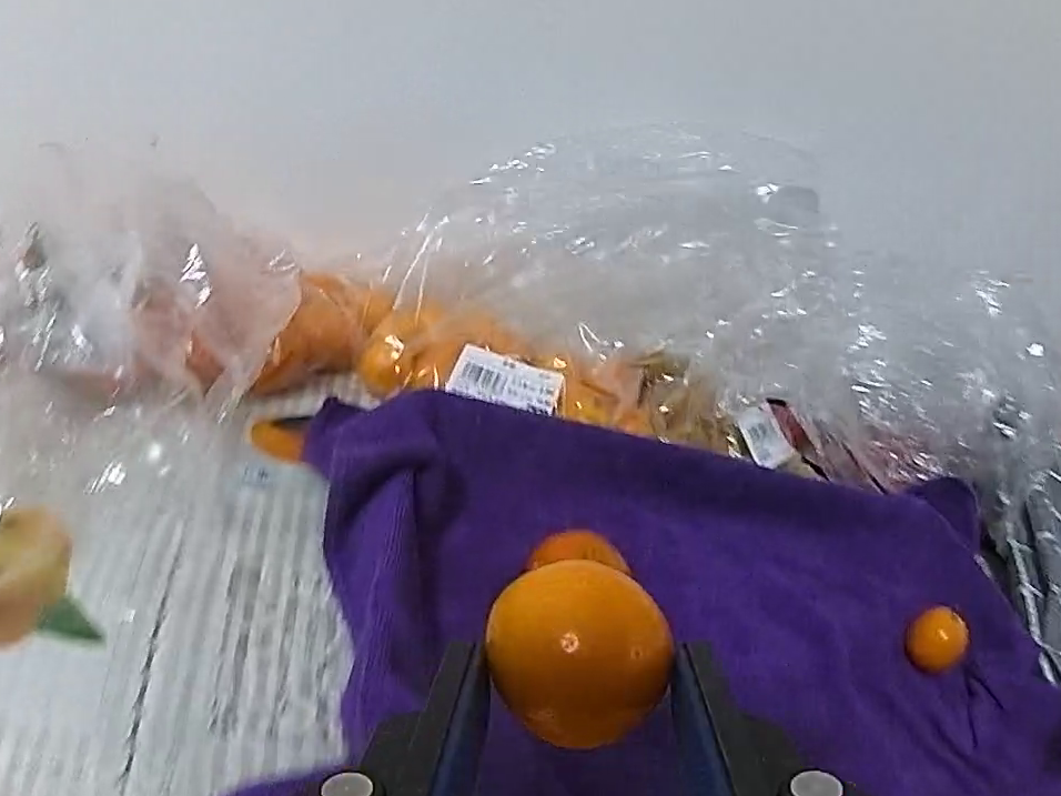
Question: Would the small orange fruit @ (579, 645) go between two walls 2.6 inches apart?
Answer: Yes

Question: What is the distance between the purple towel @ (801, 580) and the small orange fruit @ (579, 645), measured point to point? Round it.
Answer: 10 inches

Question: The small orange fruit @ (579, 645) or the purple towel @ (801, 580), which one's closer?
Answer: The small orange fruit

